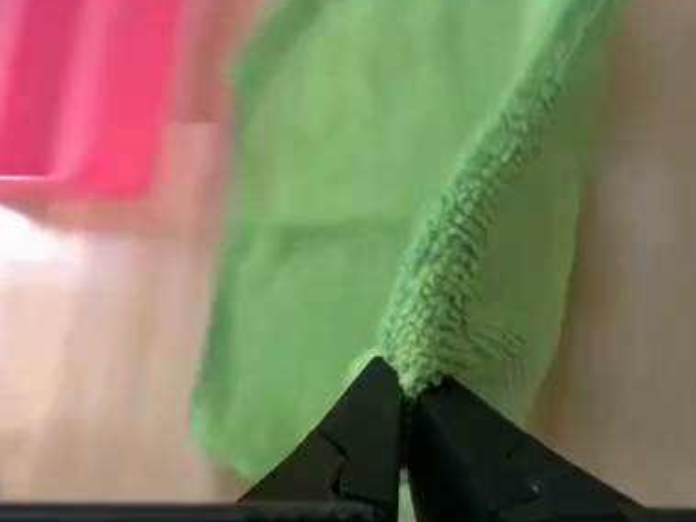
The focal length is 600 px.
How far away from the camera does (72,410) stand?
1.166 feet

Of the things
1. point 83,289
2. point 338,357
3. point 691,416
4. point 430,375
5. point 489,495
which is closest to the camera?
point 489,495

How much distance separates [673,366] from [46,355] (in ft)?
1.15

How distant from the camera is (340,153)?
328 mm

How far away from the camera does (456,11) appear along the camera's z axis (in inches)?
12.65

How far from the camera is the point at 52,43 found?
0.43m

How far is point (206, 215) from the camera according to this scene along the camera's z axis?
0.35m

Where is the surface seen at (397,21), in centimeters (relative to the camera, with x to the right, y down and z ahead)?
(2.8, -13.3, 33.4)

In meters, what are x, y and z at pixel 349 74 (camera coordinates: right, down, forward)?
(0.001, -0.105, 0.338)

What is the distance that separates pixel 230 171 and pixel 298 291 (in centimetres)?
8.9

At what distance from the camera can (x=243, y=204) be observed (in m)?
0.34

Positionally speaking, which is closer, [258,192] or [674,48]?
[674,48]

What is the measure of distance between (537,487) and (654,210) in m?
0.24

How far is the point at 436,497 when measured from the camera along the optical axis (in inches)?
3.15

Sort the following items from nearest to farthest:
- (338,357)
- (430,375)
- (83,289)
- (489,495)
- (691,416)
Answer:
(489,495) → (430,375) → (691,416) → (338,357) → (83,289)

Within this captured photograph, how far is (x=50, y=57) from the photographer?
1.420 ft

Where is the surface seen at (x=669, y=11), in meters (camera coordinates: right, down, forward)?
(0.152, -0.118, 0.281)

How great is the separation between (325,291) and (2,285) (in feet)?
0.78

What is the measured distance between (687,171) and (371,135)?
0.15m

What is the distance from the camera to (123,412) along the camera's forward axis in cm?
34.2

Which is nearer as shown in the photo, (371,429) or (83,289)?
(371,429)

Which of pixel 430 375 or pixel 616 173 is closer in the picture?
pixel 430 375

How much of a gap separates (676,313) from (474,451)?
0.729 feet
